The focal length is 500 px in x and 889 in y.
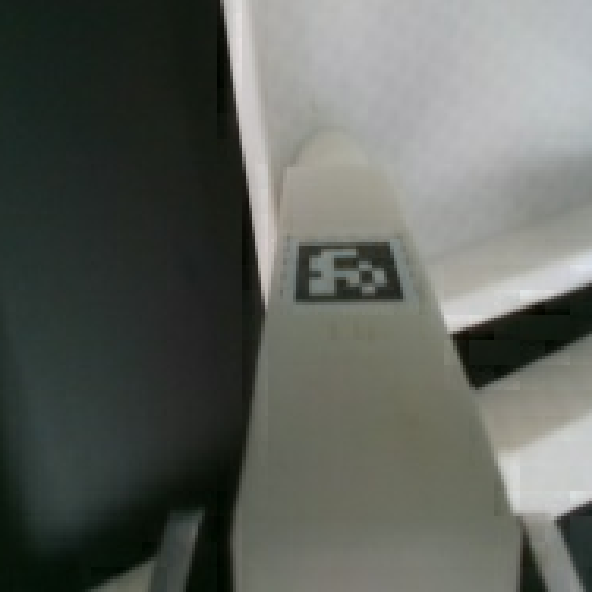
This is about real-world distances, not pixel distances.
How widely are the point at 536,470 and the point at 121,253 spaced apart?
0.156m

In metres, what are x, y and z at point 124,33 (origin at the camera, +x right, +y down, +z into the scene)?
(-0.058, -0.050, 0.171)

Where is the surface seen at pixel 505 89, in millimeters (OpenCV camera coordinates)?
(76, -42, 177)

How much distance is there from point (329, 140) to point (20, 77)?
105mm

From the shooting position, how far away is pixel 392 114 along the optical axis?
0.177 meters

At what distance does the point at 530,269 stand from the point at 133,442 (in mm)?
157

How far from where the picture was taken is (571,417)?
0.175m

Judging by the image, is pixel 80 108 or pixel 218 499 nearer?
pixel 80 108

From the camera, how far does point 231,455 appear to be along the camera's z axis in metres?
0.201

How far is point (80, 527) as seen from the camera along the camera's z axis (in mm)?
205

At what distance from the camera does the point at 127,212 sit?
182 mm

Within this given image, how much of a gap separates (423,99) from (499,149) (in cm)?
3.1

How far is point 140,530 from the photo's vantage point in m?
0.206

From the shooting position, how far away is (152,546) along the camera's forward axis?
208 millimetres

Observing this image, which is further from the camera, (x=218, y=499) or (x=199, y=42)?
(x=218, y=499)

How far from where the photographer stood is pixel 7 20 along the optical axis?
0.556 ft

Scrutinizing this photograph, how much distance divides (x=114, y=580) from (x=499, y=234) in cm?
17.3

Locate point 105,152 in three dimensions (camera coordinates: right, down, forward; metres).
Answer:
(-0.066, -0.028, 0.178)

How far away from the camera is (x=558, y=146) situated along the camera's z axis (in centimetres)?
18.1

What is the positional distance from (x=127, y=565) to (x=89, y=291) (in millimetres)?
67

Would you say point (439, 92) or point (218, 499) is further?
point (218, 499)
